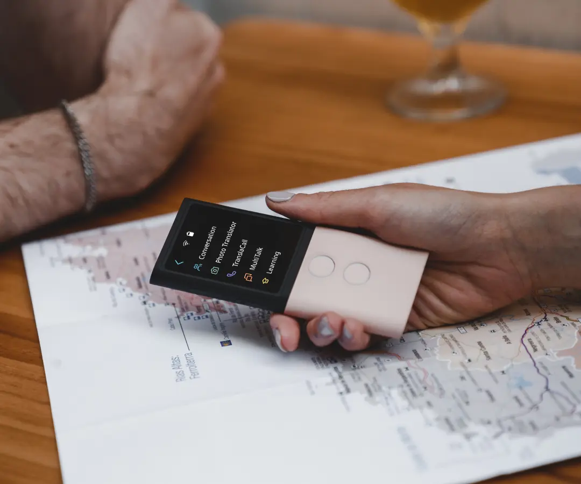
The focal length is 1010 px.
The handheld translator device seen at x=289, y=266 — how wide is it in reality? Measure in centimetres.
4.2
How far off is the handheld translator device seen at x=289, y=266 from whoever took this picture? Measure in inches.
18.3
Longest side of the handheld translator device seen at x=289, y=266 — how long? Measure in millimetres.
118
